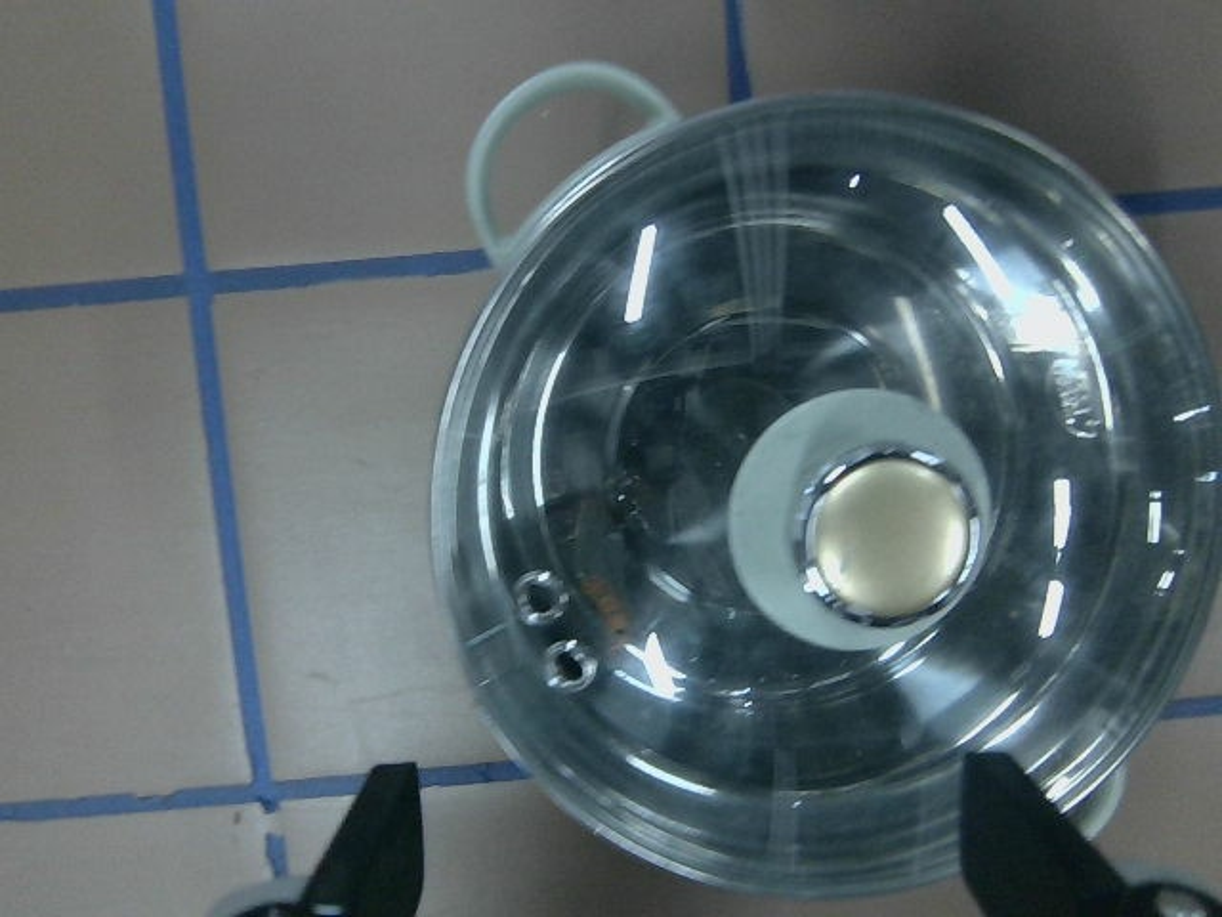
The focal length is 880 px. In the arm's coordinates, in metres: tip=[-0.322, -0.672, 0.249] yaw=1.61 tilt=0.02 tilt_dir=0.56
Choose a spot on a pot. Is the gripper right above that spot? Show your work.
Pot: at (825, 478)
Where the gripper would land: (643, 546)
Error right in the image ≈ 0.039 m
Error up in the image ≈ 0.047 m
Image right, in the arm's axes = (cos(yaw), sin(yaw)) = (cos(1.61), sin(1.61)) = (-0.039, 0.999)
Image up, in the arm's axes = (-sin(yaw), cos(yaw)) = (-0.999, -0.039)
Move = error right * image right + error up * image up = 0.039 * (-0.039, 0.999) + 0.047 * (-0.999, -0.039) = (-0.048, 0.037) m
Target = tip + move = (-0.322, -0.672) + (-0.048, 0.037) = (-0.370, -0.635) m
Length of the move = sqrt((-0.048)^2 + 0.037^2) = 0.061 m
Lined up (within 0.02 m)? 0.061 >= 0.02, so no
